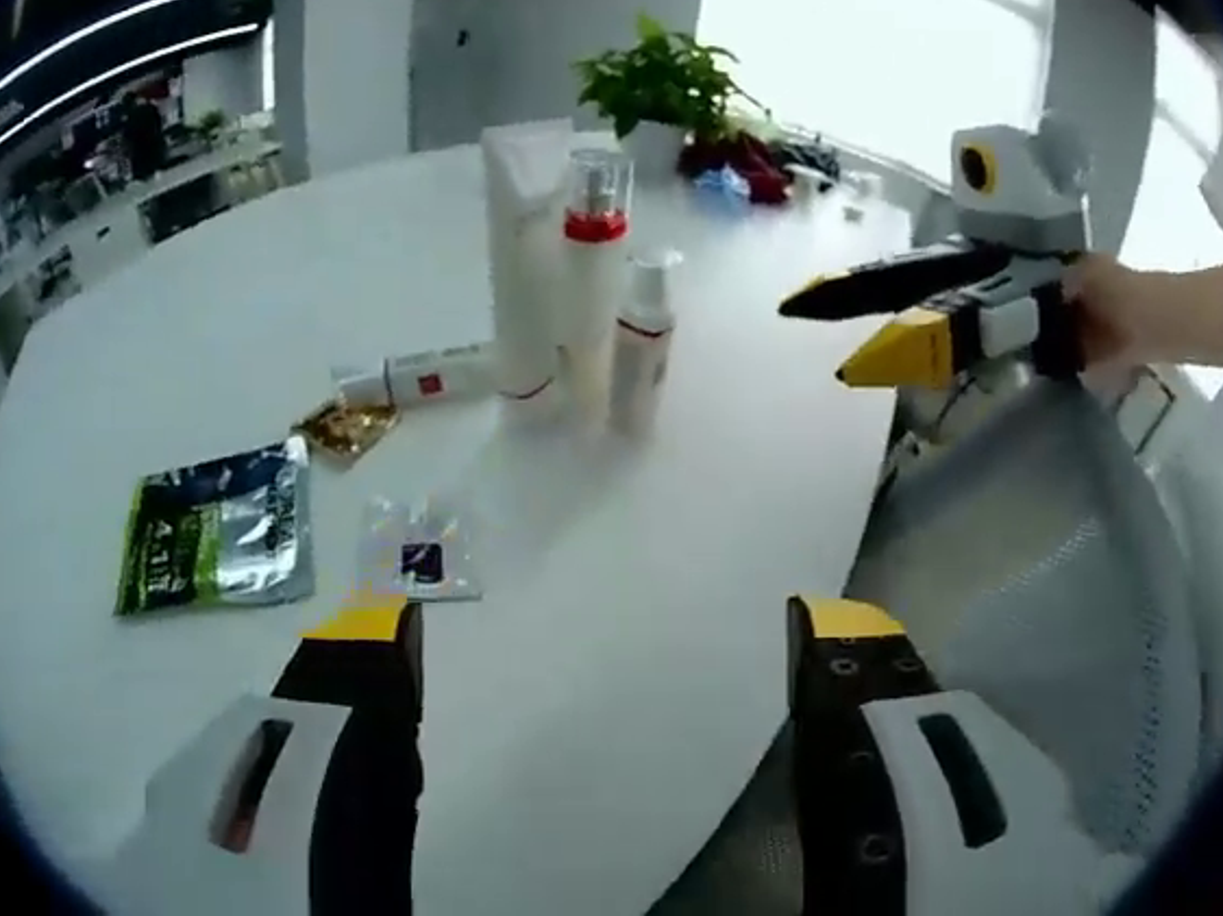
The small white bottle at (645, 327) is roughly 0.031 meters across.
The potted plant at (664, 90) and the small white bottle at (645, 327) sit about 0.753 meters from each other.
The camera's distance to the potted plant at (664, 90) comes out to 0.729 meters.
